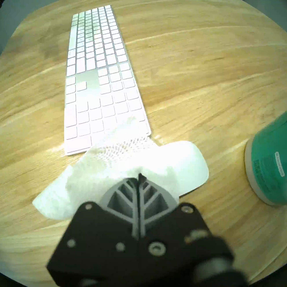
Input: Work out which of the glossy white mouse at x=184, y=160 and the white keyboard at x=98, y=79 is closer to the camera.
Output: the glossy white mouse
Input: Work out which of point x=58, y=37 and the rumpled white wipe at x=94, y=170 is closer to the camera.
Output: the rumpled white wipe at x=94, y=170
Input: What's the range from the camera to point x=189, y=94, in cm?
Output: about 21.2 cm
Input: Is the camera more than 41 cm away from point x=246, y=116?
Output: no
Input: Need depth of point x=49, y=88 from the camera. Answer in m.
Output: about 0.217 m
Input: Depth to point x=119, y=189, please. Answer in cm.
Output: about 9.9 cm
